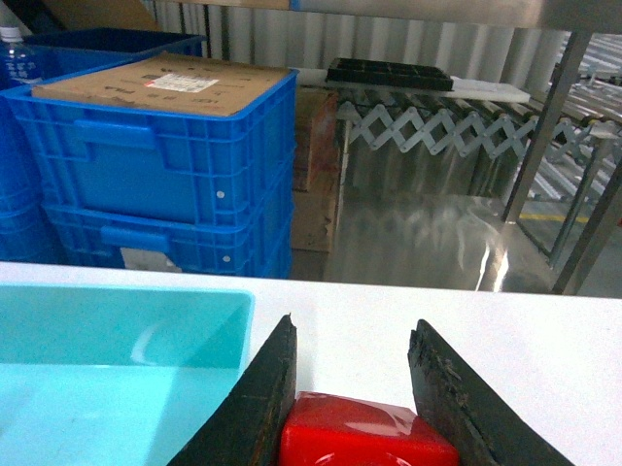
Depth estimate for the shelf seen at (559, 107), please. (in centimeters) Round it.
The camera's distance to the shelf seen at (559, 107) comes out to 107 cm.
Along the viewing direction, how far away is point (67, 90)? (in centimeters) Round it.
In camera coordinates, point (67, 90) has a depth of 53 cm.
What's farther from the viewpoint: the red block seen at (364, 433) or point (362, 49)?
Looking at the red block seen at (364, 433) and point (362, 49), the one further back is point (362, 49).
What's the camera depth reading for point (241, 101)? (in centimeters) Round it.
In camera coordinates, point (241, 101) has a depth of 58 cm.
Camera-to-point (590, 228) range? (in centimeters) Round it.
From the look of it, point (590, 228) is 91 cm from the camera.
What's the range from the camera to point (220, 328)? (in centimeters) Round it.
In this image, the depth of point (220, 328) is roughly 38 cm.
